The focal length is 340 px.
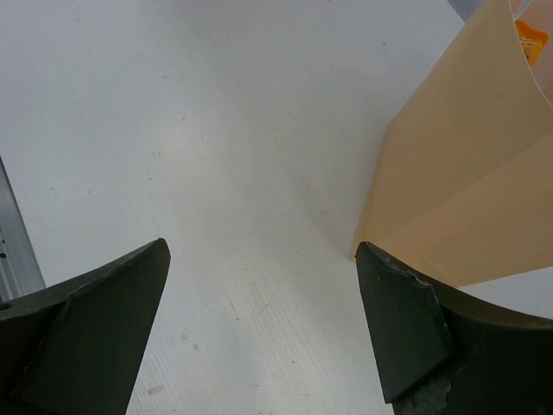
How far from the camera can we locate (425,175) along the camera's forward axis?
276 mm

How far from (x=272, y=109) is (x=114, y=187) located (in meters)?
0.217

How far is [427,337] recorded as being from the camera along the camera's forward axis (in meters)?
0.083

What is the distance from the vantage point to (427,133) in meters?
0.301

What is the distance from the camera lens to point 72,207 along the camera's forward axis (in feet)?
1.199

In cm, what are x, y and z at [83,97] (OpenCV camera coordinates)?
(-23.4, -13.4, 41.2)

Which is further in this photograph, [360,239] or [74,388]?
[360,239]

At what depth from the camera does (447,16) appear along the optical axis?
568 millimetres

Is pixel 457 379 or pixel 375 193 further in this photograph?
pixel 375 193

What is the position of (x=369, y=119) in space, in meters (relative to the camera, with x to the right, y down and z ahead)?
(0.127, -0.120, 0.469)

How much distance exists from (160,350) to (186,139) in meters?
0.239

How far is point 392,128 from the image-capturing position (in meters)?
0.441

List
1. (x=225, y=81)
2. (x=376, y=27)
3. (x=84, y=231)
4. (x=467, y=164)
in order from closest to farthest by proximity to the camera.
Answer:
(x=467, y=164), (x=84, y=231), (x=225, y=81), (x=376, y=27)

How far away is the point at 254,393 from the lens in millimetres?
332

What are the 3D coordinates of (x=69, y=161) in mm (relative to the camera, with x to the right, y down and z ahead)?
(-233, -52, 382)

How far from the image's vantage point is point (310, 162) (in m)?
0.431

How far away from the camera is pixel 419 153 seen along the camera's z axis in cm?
30.6

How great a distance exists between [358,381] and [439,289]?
0.304 metres

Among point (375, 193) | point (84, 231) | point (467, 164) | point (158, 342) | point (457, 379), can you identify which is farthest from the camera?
point (375, 193)

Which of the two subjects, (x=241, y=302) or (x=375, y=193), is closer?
(x=241, y=302)

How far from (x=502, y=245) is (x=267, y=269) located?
0.221 m

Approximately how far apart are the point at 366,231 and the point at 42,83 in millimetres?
422

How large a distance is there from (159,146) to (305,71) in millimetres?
229
